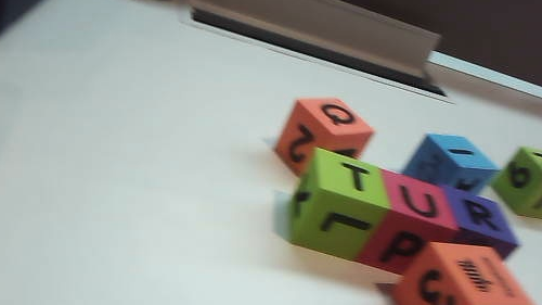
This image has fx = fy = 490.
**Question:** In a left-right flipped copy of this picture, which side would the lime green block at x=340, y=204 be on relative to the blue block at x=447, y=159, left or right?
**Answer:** right

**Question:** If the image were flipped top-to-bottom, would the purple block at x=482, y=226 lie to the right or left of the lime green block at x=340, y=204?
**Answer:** right

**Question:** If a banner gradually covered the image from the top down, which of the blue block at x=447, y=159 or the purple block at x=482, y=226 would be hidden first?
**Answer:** the blue block

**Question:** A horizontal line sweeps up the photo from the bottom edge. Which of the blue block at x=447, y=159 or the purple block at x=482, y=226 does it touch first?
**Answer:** the purple block

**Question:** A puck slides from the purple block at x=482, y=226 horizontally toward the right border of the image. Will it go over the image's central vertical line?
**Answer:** no

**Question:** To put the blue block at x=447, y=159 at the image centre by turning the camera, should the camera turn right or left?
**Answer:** right

